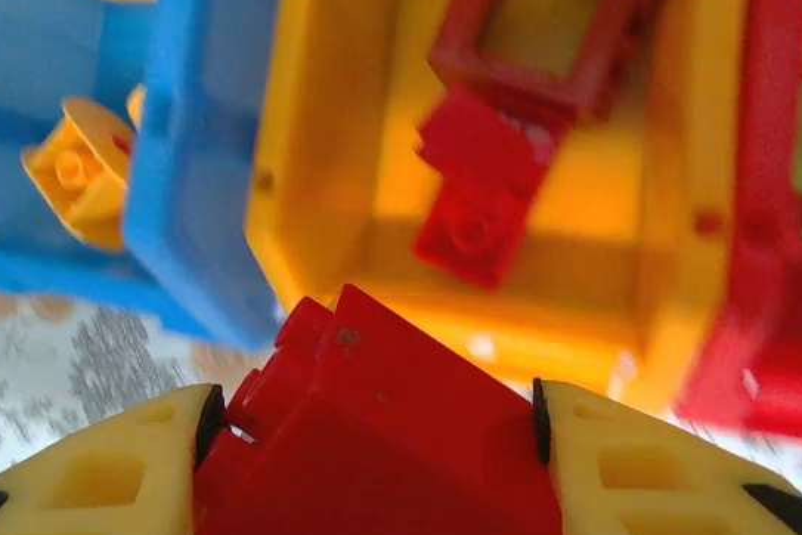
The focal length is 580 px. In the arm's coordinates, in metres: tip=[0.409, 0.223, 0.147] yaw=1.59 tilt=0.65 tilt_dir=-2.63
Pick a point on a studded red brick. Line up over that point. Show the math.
Studded red brick: pixel (383, 481)
Where the gripper would land: (372, 420)
Gap right in the image ≈ 0.008 m
Gap up in the image ≈ -0.003 m
Image right, in the arm's axes = (cos(yaw), sin(yaw)) = (cos(1.59), sin(1.59)) = (-0.019, 1.000)
Image up, in the arm's axes = (-sin(yaw), cos(yaw)) = (-1.000, -0.019)
Move = gap right × image right + gap up × image up = 0.008 × (-0.019, 1.000) + (-0.003) × (-1.000, -0.019) = (0.003, 0.008) m
Target = tip + move = (0.409, 0.223) + (0.003, 0.008) = (0.412, 0.231) m
Length of the move = √(0.003² + 0.008²) = 0.009 m
Lined up to begin with (within 0.02 m)? 0.009 < 0.02, so yes
